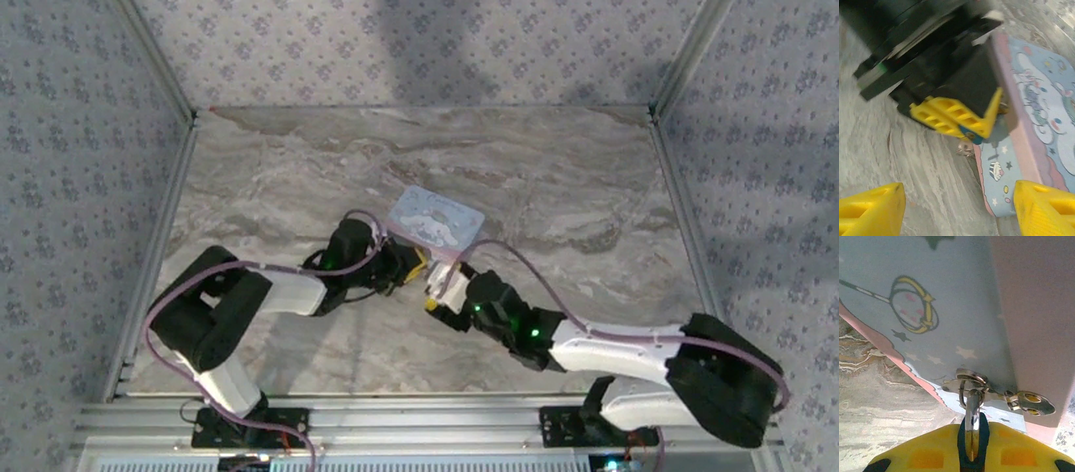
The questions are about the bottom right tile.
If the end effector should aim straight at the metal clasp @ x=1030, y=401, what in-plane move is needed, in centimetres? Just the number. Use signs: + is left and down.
[-2.3, -1.8]

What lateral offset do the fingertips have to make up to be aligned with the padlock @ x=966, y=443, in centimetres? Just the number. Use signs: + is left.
0.2

